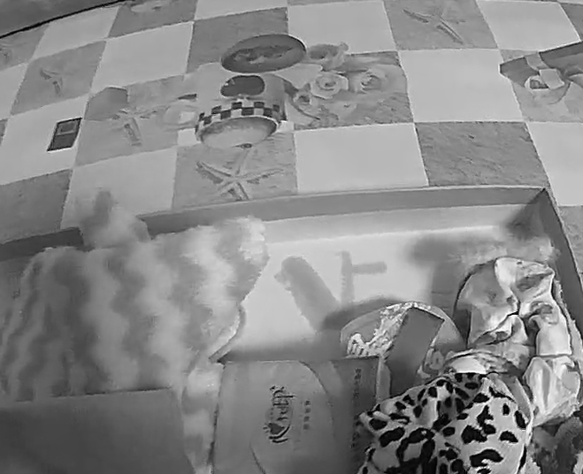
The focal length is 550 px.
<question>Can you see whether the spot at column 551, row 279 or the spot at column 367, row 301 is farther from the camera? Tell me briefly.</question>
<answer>I'd go with the spot at column 367, row 301.</answer>
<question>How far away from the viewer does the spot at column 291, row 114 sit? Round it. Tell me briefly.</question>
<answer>It's roughly 30 cm from the lens.</answer>
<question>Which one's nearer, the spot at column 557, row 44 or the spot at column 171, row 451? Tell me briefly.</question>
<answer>I'd say the spot at column 171, row 451.</answer>
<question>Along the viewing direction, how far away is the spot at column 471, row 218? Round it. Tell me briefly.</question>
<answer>Depth: 25 cm.</answer>
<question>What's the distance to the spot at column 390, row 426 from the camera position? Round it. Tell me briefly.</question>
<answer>About 15 cm from the camera.</answer>
